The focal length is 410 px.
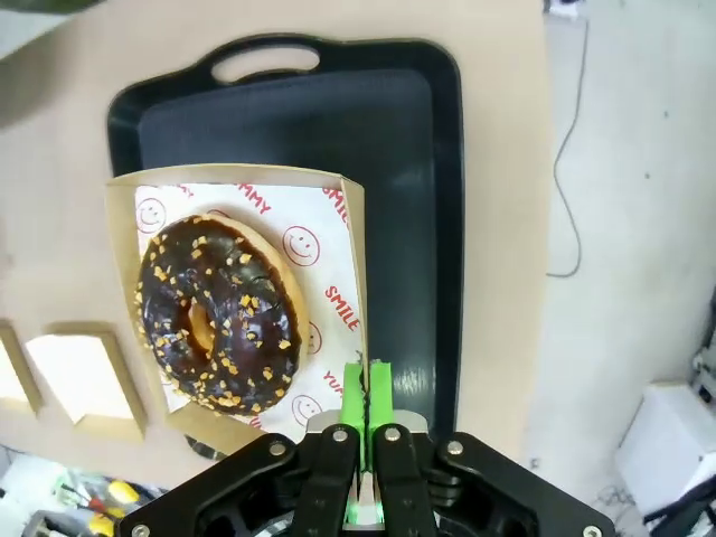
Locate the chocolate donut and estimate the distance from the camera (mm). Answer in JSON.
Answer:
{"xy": [218, 313], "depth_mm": 140}

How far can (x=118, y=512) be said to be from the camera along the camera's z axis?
730mm

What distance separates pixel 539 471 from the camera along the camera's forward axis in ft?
5.246

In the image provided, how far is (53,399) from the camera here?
430 mm

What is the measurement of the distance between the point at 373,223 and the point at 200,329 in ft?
0.645

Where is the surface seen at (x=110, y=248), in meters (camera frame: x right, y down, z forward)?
(-0.248, -0.028, 0.345)

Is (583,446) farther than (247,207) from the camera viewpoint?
Yes

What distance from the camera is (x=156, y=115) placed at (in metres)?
0.296

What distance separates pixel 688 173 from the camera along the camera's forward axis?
3.493 ft

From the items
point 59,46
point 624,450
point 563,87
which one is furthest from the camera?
point 624,450

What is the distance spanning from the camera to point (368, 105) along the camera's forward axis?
0.291m

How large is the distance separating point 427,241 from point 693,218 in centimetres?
141.3

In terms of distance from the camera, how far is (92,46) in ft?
0.890

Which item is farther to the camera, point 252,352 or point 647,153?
point 647,153

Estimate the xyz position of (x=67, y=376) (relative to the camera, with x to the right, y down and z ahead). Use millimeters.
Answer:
(-365, 122, 398)

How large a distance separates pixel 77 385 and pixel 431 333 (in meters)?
0.432

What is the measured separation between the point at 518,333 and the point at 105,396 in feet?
1.553

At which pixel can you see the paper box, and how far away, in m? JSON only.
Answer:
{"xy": [135, 224], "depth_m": 0.168}

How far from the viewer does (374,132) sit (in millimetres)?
298
